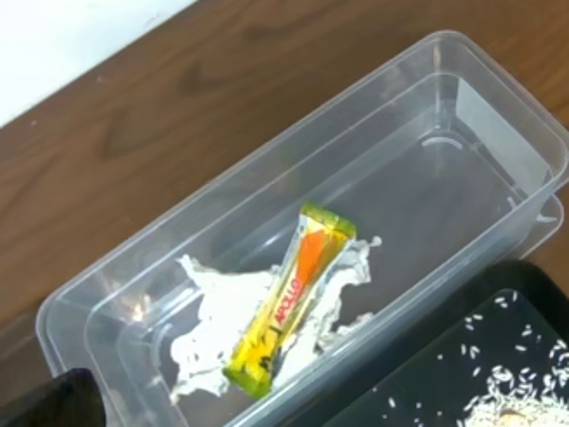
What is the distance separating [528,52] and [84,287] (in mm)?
385

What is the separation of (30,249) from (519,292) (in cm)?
39.6

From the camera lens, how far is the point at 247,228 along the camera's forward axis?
414 millimetres

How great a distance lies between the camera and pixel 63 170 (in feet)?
1.738

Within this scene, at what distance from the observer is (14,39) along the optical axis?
513 mm

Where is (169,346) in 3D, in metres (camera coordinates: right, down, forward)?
(-0.082, 0.096, 0.425)

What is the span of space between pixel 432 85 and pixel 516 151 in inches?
3.04

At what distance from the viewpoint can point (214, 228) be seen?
392 millimetres

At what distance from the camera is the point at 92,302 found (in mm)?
376

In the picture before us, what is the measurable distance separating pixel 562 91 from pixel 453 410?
0.269m

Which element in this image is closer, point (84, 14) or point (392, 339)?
point (392, 339)

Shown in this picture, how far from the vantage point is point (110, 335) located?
0.402 meters

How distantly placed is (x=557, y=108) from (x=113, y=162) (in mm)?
380

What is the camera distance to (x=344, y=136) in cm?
38.9

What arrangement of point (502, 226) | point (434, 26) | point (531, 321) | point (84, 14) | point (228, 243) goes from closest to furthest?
point (502, 226) < point (531, 321) < point (228, 243) < point (434, 26) < point (84, 14)

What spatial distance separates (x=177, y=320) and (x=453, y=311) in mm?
201

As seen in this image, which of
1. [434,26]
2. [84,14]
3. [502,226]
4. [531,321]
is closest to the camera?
[502,226]

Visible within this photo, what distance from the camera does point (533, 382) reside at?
0.353m

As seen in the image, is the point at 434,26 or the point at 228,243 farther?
the point at 434,26

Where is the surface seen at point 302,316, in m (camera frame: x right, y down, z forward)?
(0.014, 0.071, 0.393)

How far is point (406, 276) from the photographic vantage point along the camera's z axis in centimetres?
40.1

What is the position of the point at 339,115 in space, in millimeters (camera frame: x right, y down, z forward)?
(37, -65, 372)

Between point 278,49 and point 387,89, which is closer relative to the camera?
point 387,89
